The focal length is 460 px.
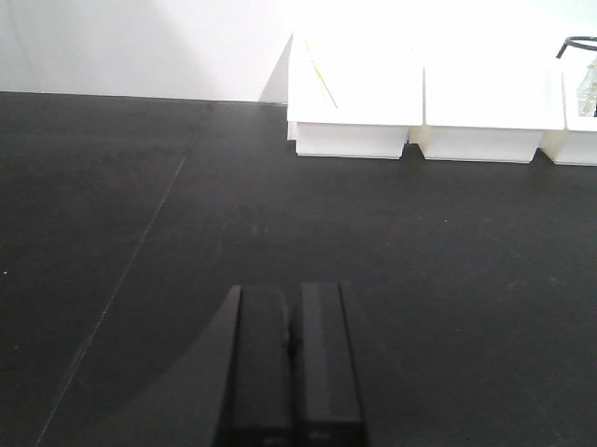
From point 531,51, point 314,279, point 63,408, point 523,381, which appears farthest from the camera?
point 531,51

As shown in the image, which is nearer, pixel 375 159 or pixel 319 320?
pixel 319 320

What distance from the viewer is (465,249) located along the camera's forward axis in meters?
0.410

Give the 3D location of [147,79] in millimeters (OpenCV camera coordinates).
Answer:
(-227, -198, 740)

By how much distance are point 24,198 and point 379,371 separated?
477 mm

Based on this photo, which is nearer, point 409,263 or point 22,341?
point 22,341

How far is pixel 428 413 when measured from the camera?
70 mm

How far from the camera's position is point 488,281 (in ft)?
1.223

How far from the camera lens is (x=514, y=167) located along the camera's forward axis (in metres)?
0.554

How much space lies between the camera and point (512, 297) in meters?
0.358

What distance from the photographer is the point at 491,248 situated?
0.413 meters

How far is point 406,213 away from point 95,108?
1.611 ft

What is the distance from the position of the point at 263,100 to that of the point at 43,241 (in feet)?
1.415

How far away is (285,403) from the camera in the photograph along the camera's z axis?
3.03 inches

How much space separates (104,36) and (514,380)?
2.278 ft

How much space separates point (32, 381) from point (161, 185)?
0.250 metres

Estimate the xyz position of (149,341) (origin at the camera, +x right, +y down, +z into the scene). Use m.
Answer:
(-0.094, 0.093, 0.311)

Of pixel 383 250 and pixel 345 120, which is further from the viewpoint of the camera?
pixel 345 120

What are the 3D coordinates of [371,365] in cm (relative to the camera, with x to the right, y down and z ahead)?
(1.4, 2.9, 8.2)

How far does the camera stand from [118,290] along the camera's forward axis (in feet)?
1.160

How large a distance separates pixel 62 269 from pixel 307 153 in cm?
30.4

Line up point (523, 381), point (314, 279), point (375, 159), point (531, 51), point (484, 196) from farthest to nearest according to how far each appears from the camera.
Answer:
1. point (531, 51)
2. point (375, 159)
3. point (484, 196)
4. point (314, 279)
5. point (523, 381)

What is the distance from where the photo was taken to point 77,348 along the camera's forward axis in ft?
0.997
